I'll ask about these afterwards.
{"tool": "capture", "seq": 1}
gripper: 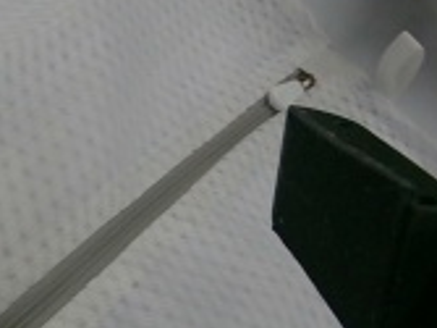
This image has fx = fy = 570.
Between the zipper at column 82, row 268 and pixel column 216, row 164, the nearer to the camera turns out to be the zipper at column 82, row 268.
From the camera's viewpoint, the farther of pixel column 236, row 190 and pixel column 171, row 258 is pixel column 236, row 190.
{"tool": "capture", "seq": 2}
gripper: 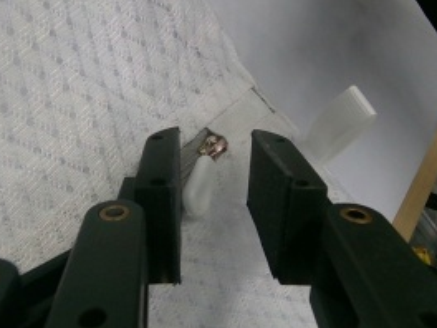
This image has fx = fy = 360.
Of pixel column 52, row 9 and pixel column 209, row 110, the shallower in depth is pixel column 52, row 9.
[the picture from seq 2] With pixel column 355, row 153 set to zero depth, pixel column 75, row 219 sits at -7.6cm.
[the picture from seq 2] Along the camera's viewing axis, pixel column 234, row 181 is 13.4cm out.
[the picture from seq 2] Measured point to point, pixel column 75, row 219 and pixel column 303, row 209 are 6.2cm apart.
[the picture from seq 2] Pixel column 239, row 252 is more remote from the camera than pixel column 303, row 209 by 4.7cm.
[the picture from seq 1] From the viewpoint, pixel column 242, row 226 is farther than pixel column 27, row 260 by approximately 5.3cm.
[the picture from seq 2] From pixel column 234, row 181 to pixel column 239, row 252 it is 2.6cm.
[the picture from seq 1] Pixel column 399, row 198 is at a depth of 8.6cm.
